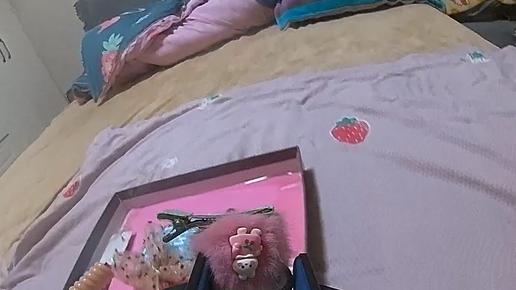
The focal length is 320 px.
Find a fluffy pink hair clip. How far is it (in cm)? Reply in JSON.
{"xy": [244, 249], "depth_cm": 11.5}
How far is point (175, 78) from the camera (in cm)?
109.8
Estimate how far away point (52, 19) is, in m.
2.101
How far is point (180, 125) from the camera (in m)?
0.663
